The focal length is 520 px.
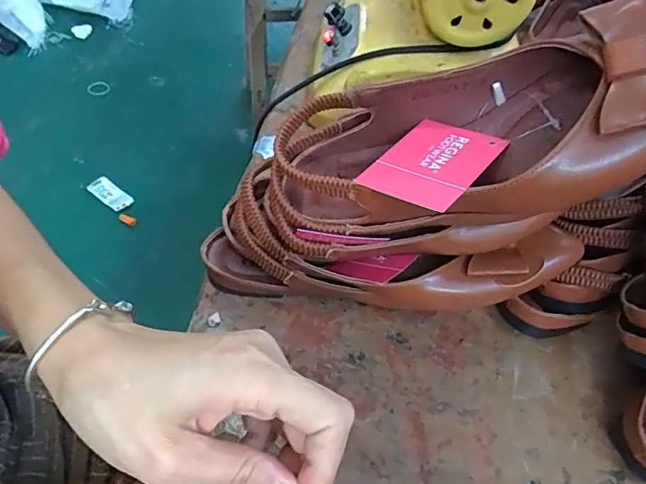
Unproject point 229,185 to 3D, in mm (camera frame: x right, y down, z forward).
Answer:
(-258, -158, 1437)

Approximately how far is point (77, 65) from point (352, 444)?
1.73 metres

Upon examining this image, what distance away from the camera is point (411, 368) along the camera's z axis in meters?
0.38

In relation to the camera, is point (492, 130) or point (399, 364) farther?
point (399, 364)

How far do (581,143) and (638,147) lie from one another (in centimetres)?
2.4

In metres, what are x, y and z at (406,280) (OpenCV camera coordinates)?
(0.058, 0.026, 0.356)

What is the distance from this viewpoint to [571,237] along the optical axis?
1.189ft

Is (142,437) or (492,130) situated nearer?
(142,437)

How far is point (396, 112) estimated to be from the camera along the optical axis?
32.3cm

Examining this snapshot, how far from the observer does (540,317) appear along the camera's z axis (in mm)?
375

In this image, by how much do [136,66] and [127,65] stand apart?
0.04 metres

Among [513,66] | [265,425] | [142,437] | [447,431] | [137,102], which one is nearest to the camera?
[142,437]

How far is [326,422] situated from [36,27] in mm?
1993

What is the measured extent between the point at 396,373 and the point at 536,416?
0.333ft

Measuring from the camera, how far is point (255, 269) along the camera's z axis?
409mm

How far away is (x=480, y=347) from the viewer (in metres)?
0.40

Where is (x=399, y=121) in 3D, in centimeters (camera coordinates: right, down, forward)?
(4.8, -7.6, 32.6)

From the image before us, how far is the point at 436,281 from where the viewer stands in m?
0.36

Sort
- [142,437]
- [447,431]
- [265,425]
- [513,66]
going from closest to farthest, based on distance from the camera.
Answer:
[142,437], [265,425], [513,66], [447,431]

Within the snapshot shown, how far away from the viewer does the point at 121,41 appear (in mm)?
1752

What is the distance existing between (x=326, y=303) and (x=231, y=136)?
117.5cm

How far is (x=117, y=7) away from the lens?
188.1cm

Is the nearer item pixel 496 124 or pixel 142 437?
pixel 142 437
